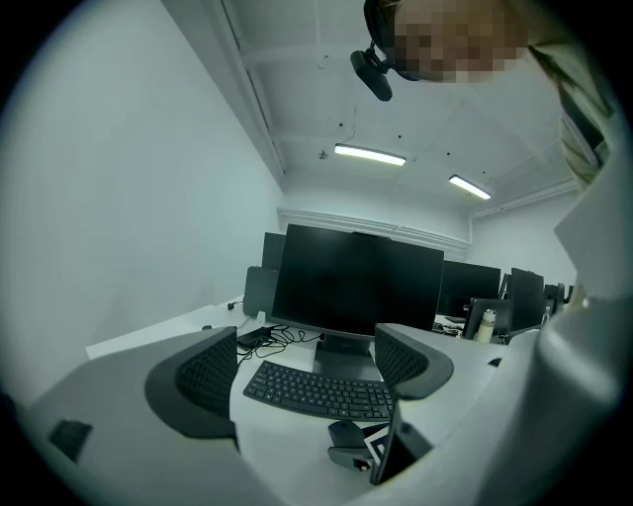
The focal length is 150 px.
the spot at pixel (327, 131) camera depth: 2343 millimeters
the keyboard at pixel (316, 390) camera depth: 288 millimeters
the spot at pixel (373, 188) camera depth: 3424 millimeters
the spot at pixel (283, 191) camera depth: 3595 millimeters
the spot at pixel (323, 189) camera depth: 3522 millimeters
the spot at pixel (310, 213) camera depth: 3331 millimeters
